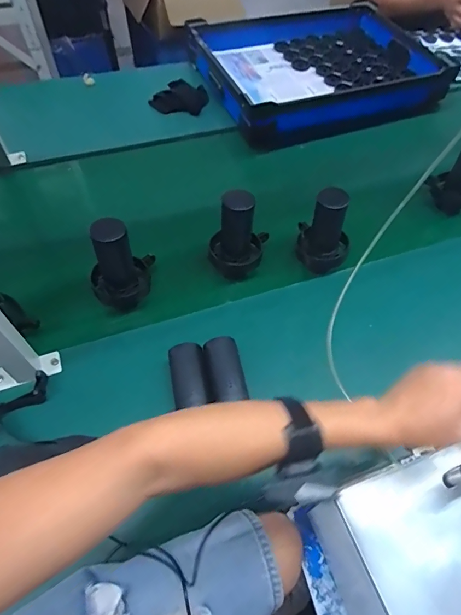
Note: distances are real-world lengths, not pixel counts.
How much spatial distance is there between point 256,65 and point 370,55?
373mm

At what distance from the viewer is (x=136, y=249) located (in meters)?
0.76

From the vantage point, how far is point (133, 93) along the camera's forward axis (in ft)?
4.04

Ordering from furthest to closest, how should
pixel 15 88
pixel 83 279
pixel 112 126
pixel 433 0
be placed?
pixel 433 0 → pixel 112 126 → pixel 15 88 → pixel 83 279

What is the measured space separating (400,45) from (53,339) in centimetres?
133.8

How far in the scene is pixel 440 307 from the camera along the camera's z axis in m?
0.77

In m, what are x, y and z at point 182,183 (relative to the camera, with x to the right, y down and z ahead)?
(-0.124, -0.326, 1.089)

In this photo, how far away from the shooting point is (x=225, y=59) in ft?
4.17

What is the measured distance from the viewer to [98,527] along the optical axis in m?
0.29

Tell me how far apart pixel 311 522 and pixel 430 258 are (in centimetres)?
55.6

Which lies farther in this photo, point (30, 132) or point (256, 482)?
point (30, 132)

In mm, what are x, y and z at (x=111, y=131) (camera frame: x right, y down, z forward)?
(-351, -522, 1240)

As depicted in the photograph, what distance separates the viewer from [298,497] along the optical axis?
36.7cm

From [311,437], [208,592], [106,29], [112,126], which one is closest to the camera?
[311,437]

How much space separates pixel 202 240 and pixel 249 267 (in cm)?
10.6

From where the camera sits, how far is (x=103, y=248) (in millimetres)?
626

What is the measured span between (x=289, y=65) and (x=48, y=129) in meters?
0.73

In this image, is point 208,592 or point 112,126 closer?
point 208,592

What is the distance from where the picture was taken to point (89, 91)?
3.853 feet

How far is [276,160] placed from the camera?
1034 millimetres

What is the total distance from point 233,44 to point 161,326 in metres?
1.08

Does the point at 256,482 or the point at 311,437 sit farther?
the point at 256,482

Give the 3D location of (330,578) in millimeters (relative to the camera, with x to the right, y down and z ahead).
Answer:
(133, 358, 521)
